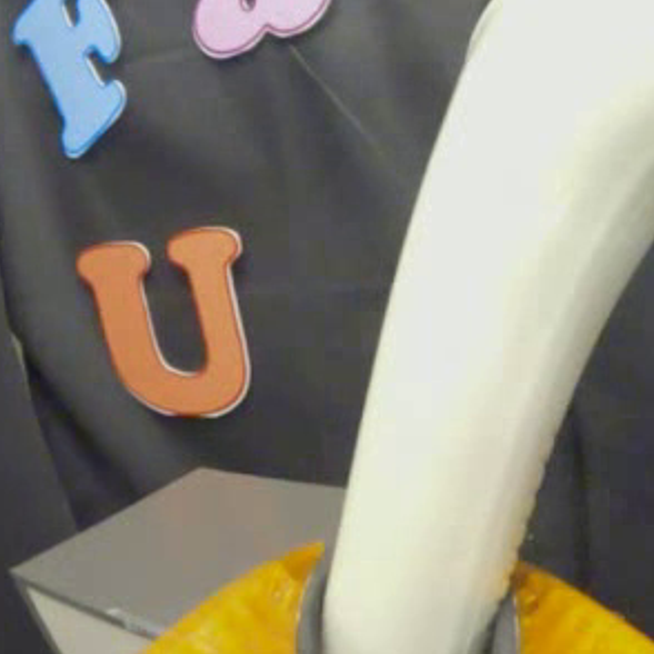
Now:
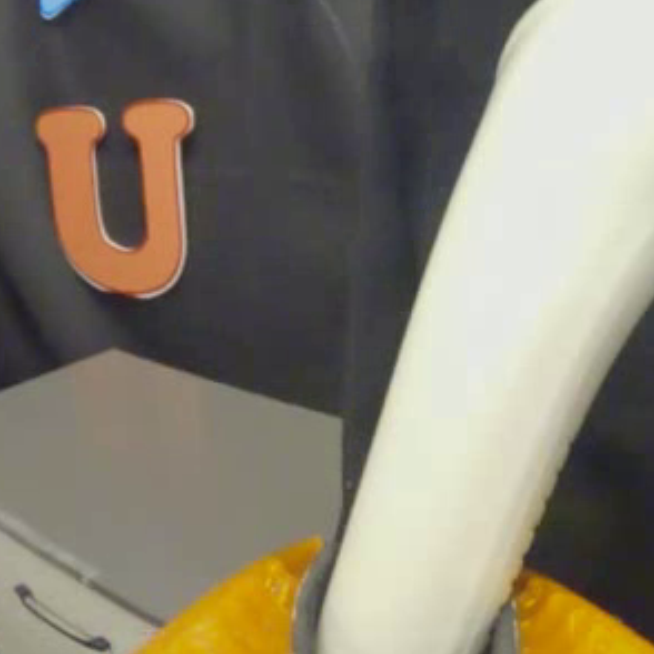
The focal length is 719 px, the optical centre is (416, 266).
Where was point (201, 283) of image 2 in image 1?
[268, 397]
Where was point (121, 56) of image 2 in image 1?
[155, 188]
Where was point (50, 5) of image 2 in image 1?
[74, 143]
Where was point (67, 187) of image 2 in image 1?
[119, 321]
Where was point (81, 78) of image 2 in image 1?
[117, 213]
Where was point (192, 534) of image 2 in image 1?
hidden
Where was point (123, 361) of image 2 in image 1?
[221, 479]
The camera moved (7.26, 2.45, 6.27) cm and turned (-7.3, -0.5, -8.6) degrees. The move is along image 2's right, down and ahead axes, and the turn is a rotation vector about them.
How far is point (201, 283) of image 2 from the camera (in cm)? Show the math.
In image 1: (268, 397)
Lens distortion: too large to triangulate
Depth ≈ 88.5 cm
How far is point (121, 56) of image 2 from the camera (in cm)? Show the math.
In image 1: (155, 188)
Lens distortion: too large to triangulate
Depth ≈ 85.7 cm
